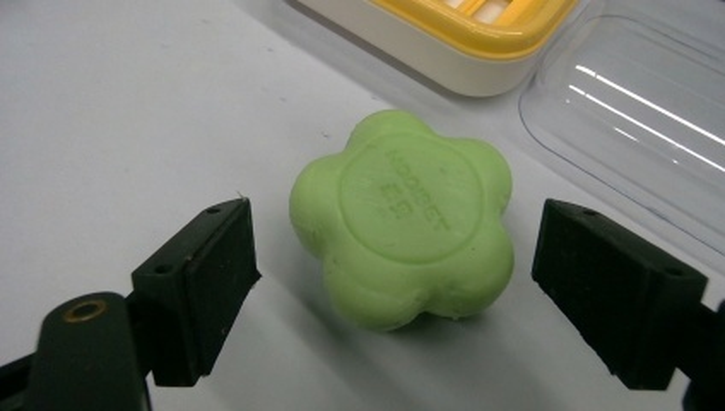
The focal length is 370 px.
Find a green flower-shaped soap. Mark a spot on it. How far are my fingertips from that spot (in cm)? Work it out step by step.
Where the fingertips would meet: at (391, 227), depth ≈ 11.2 cm
Green flower-shaped soap: at (407, 220), depth ≈ 9.5 cm
Forward = object depth - fingertip depth = 9.5 - 11.2 = -1.7 cm
Right of the fingertips ≈ 0.3 cm
Down from the fingertips ≈ -0.3 cm
Distance = √(forward² + right² + down²) = √((-1.7)² + 0.3² + (-0.3)²) = 1.8 cm
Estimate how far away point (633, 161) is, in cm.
14.5
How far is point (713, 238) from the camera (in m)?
0.132
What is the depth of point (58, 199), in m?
0.133
